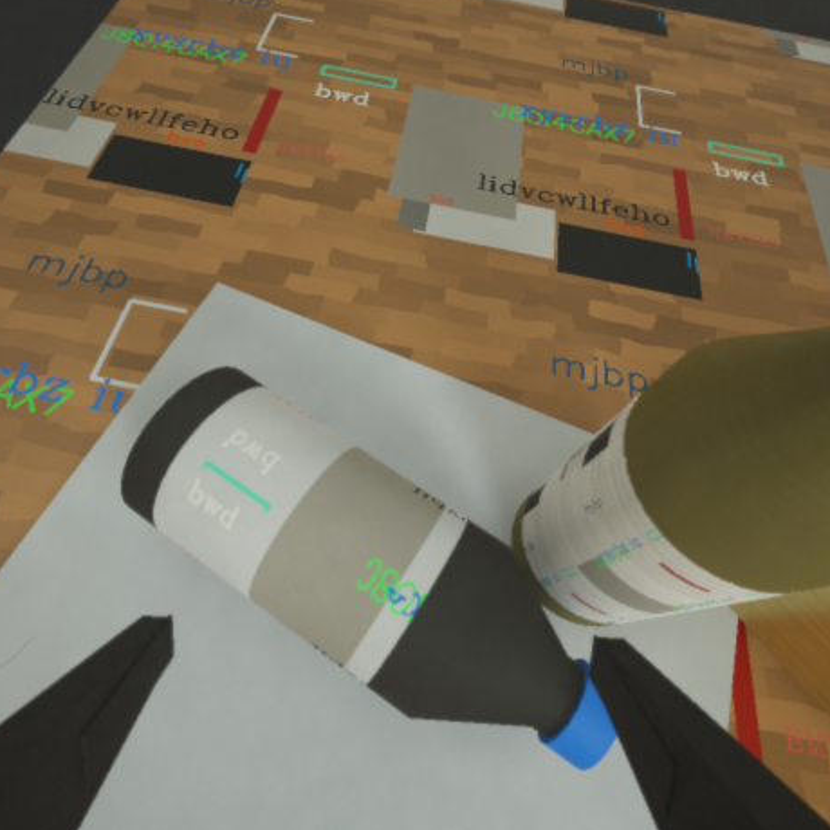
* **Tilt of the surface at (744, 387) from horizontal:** 60 deg
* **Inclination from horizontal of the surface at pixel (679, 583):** 90 deg
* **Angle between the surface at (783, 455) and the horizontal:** 60 deg
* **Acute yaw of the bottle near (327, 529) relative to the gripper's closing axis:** 31 deg
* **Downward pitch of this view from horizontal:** 62 deg
